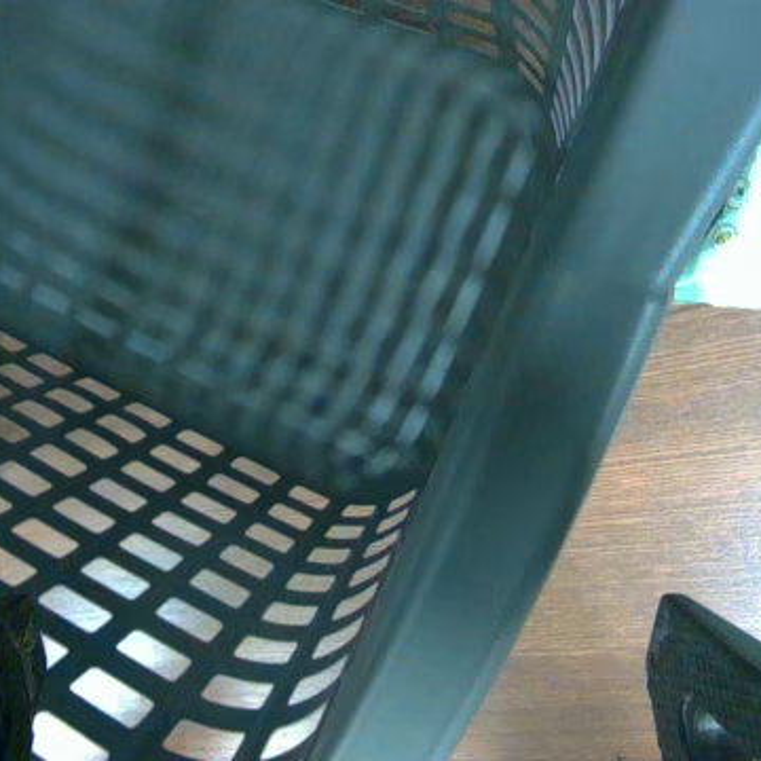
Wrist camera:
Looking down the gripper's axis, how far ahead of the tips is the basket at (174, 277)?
About 31.4 cm along the axis.
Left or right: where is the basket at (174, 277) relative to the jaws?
Left, I think.
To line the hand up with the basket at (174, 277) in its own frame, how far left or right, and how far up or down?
Go 10.3 cm to the left and 4.1 cm down.
